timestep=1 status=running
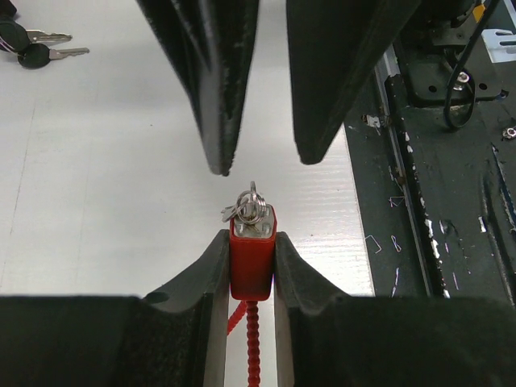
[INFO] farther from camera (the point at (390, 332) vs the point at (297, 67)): the point at (297, 67)
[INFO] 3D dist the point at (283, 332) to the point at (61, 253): 7.0 inches
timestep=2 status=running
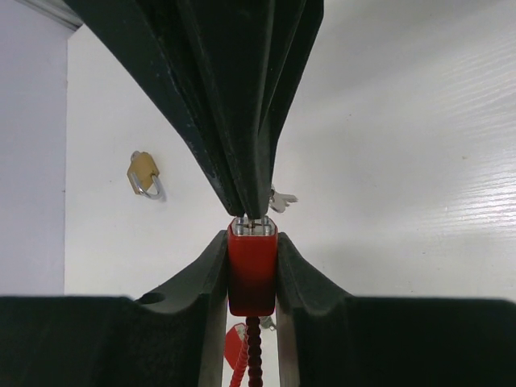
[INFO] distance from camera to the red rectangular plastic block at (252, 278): 4.4 inches
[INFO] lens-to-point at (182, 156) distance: 16.3 inches
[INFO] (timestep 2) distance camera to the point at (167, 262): 16.2 inches
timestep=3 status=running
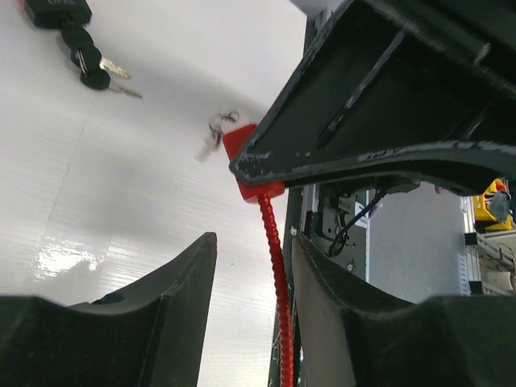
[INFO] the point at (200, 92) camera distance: 13.9 inches
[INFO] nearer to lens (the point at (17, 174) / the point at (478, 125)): the point at (478, 125)
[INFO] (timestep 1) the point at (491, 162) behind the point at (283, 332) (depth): 5.2 inches
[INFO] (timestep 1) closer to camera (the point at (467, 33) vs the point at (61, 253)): the point at (61, 253)
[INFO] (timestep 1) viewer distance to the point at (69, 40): 10.3 inches
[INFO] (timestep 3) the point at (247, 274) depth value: 13.5 inches
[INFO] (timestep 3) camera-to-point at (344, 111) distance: 4.7 inches
